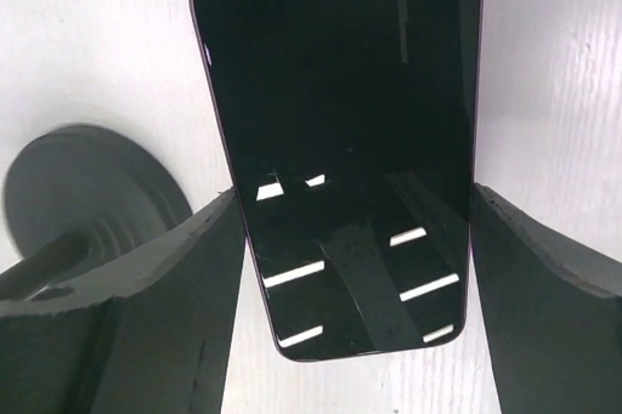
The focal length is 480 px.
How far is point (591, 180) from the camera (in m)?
0.186
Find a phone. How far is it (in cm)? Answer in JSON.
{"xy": [339, 44], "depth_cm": 11.8}
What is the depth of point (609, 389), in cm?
6.8
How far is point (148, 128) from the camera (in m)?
0.231
